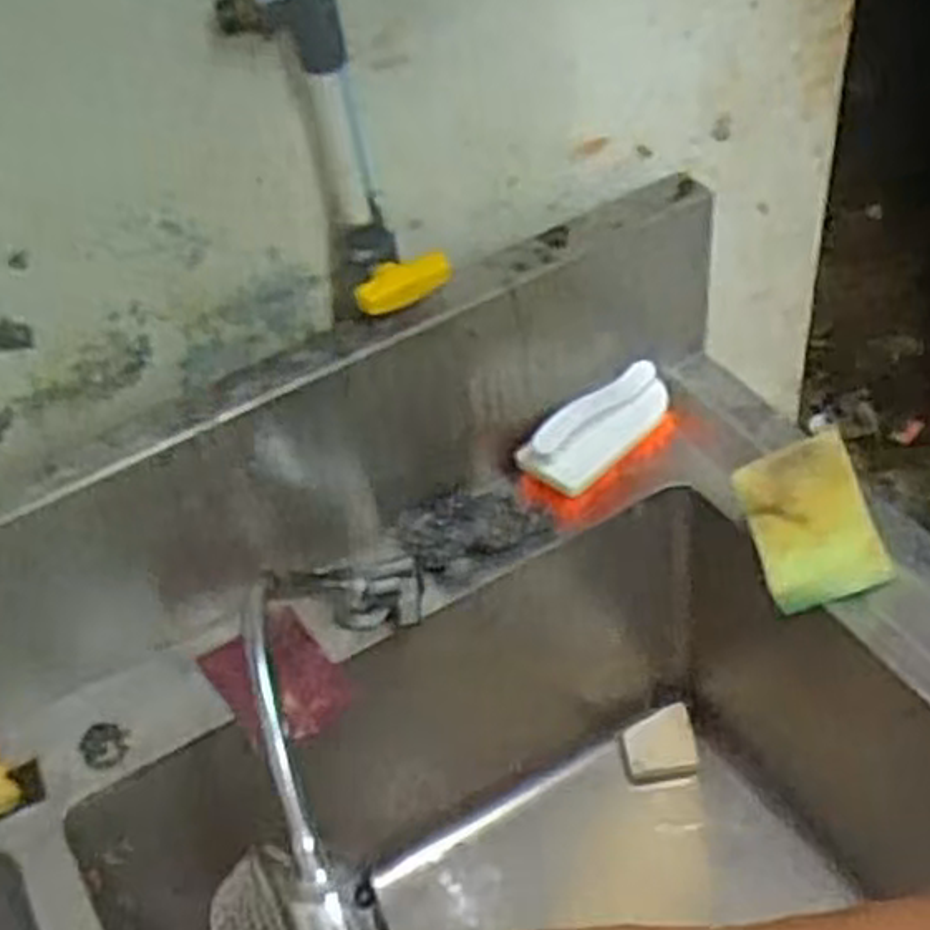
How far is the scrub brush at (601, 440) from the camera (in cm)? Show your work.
Opposite edges: (521, 499), (660, 375)
Actual size parallel to the image plane ~ 14.0 cm
Size in the image = sqrt((660 - 521)**2 + (499 - 375)**2) = 186 px
Focal length ~ 1220 px
Depth = focal length * actual size / size in the image = 1220 * 14.0 / 186 = 91.8 cm
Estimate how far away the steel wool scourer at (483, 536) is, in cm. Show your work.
Opposite edges: (406, 554), (536, 506)
Actual size parallel to the image plane ~ 10.2 cm
Size in the image = sqrt((536 - 406)**2 + (554 - 506)**2) = 139 px
Depth = focal length * actual size / size in the image = 1220 * 10.2 / 139 = 89.5 cm
